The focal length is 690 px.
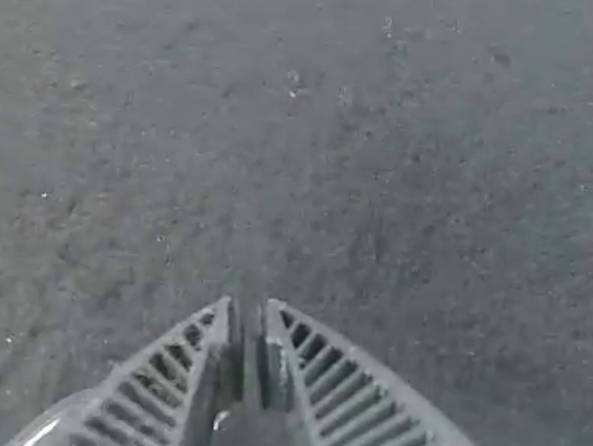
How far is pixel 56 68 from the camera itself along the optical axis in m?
0.278

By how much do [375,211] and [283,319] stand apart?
9.5cm

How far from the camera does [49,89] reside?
0.271m

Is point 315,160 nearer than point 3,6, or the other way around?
point 315,160

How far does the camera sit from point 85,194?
0.789 feet

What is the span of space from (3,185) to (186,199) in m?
0.068

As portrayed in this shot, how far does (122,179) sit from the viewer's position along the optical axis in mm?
242

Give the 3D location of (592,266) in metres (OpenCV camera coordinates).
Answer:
(0.086, 0.013, 0.198)

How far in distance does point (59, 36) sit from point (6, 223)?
3.58 inches

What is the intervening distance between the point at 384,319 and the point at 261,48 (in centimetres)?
12.3

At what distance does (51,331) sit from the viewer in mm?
212

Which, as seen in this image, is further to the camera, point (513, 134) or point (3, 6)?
point (3, 6)

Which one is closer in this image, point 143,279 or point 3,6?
point 143,279

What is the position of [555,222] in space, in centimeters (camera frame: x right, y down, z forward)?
(7.8, 0.0, 20.7)

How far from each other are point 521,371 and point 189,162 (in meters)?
0.128

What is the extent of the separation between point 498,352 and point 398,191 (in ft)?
0.202

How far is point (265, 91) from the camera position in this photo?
0.255 meters

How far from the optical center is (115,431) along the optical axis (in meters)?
0.099

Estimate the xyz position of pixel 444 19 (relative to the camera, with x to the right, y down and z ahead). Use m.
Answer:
(0.056, -0.077, 0.262)

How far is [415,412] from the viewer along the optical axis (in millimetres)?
101

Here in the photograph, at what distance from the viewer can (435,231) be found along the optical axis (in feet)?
0.695
